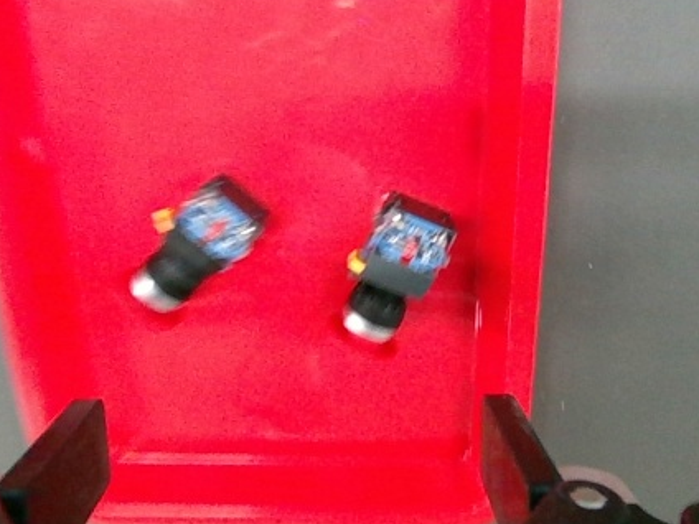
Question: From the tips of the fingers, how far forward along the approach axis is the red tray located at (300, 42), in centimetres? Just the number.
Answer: 15

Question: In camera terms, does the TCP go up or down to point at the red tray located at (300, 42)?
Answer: up

